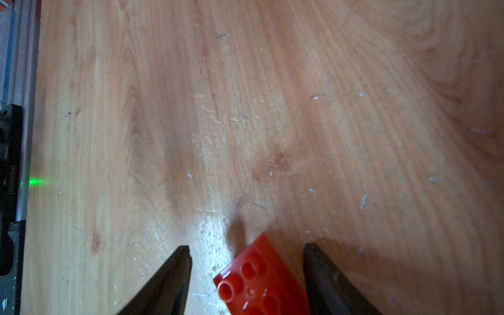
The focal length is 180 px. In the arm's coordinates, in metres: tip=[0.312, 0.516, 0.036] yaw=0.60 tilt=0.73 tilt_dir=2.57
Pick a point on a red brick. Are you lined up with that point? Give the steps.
Red brick: at (258, 281)
Spot straight below the gripper: (247, 254)
Offset right in the picture ≈ 0.008 m
Offset up in the picture ≈ -0.010 m
Picture right, in the arm's axes = (cos(yaw), sin(yaw)) = (cos(0.60), sin(0.60)) = (0.825, 0.565)
Picture up, in the arm's axes = (-sin(yaw), cos(yaw)) = (-0.565, 0.825)
Move = offset right × picture right + offset up × picture up = 0.008 × (0.825, 0.565) + (-0.010) × (-0.565, 0.825) = (0.012, -0.004) m
Goal = tip + move = (0.312, 0.516) + (0.012, -0.004) = (0.324, 0.512) m
Distance to move = √(0.012² + (-0.004)²) = 0.013 m
Lined up (within 0.02 m)? 0.013 < 0.02, so yes
